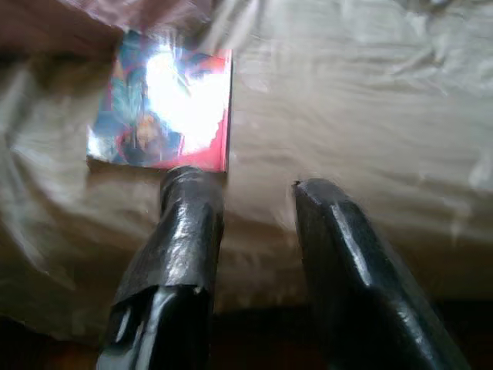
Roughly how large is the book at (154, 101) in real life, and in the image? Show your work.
Real size: about 15.3 cm
Edges: (104, 95), (229, 111)
Size in the image = sqrt((229 - 104)^2 + (111 - 95)^2) = 126 px
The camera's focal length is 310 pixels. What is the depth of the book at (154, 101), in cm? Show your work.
Depth = focal length * real size / size in the image = 310 * 15.3 / 126 = 37.6 cm
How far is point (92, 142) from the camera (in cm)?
33.1
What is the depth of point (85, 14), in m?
0.38
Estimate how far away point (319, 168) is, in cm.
36.2
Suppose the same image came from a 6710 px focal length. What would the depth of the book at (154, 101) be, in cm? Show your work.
Depth = focal length * real size / size in the image = 6710 * 15.3 / 126 = 814.8 cm
